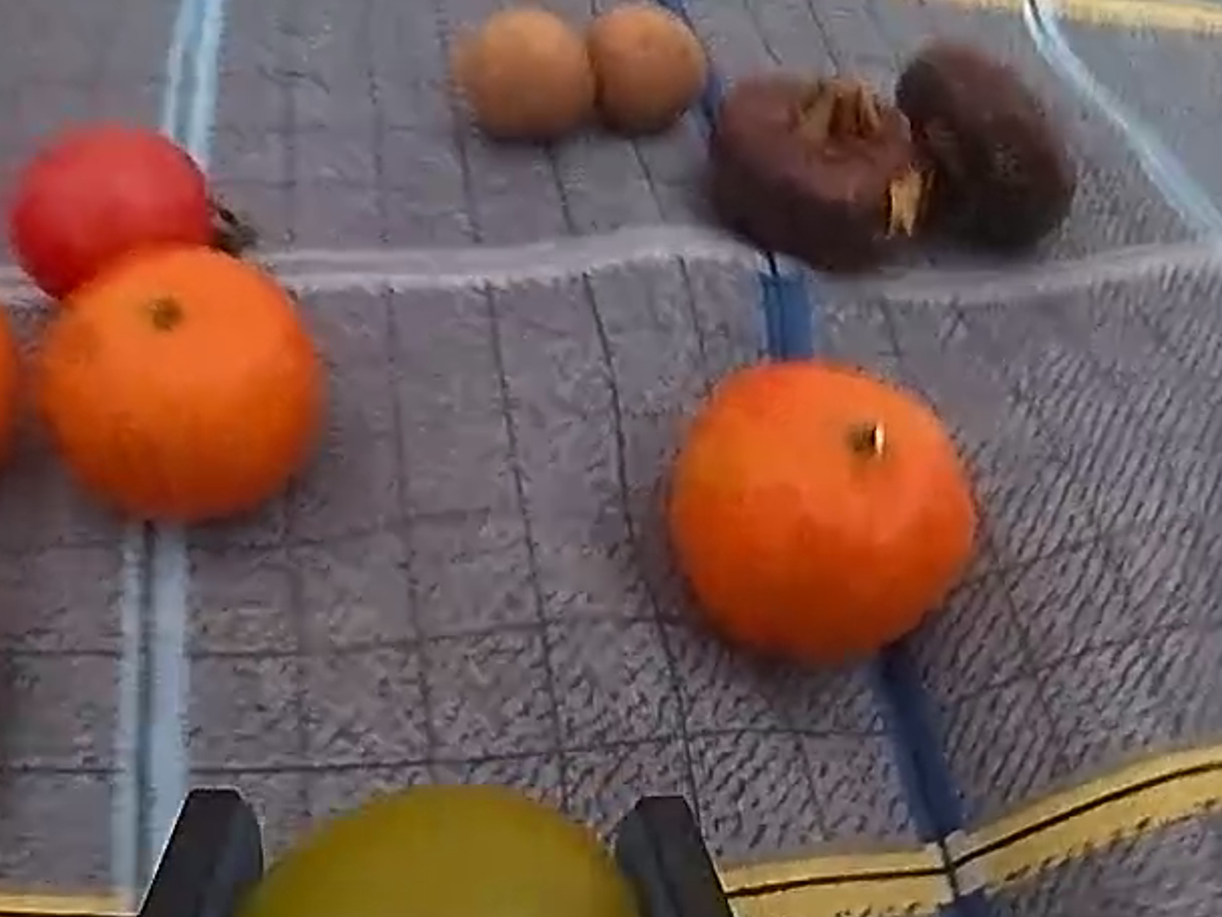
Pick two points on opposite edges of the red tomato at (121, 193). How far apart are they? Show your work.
Real size ~ 3.1 cm
Edges: (6, 235), (199, 165)
Apparent size = sqrt((199 - 6)**2 + (235 - 165)**2) = 205 px
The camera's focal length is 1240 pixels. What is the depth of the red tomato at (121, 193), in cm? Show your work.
Depth = focal length * real size / apparent size = 1240 * 3.1 / 205 = 18.8 cm
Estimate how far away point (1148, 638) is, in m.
0.147
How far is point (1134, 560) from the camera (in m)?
0.157
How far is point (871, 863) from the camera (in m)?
0.147
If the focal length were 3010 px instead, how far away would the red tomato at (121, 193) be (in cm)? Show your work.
Depth = focal length * real size / apparent size = 3010 * 3.1 / 205 = 45.5 cm
